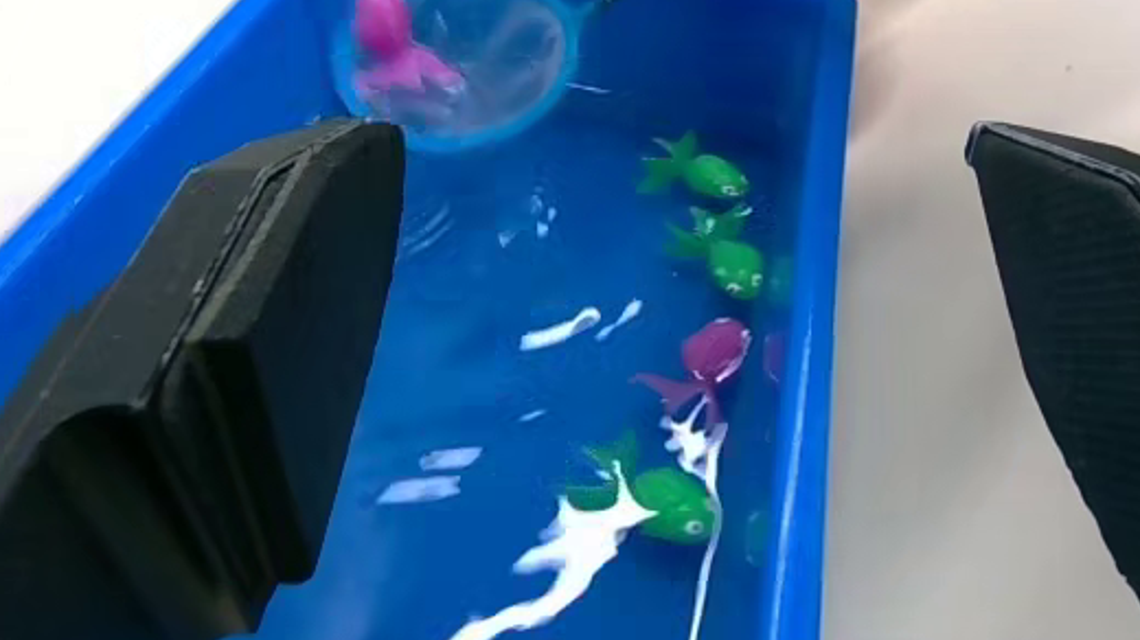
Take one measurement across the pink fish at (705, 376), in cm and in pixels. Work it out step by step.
Real span ≈ 2.9 cm
Edges: (665, 407), (748, 345)
Apparent span = sqrt((748 - 665)^2 + (407 - 345)^2) = 104 px
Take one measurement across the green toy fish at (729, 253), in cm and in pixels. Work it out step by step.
Real span ≈ 2.3 cm
Edges: (681, 257), (757, 251)
Apparent span = sqrt((757 - 681)^2 + (257 - 251)^2) = 76 px
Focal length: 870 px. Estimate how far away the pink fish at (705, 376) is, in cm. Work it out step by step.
Depth = focal length * real span / apparent span = 870 * 2.9 / 104 = 24.3 cm
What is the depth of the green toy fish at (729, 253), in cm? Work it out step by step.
Depth = focal length * real span / apparent span = 870 * 2.3 / 76 = 26.3 cm
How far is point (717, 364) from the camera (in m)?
0.236
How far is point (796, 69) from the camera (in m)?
0.267
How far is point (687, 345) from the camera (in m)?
0.243
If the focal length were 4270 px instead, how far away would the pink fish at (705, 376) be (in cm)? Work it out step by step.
Depth = focal length * real span / apparent span = 4270 * 2.9 / 104 = 119.1 cm
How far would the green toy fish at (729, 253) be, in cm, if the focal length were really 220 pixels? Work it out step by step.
Depth = focal length * real span / apparent span = 220 * 2.3 / 76 = 6.7 cm
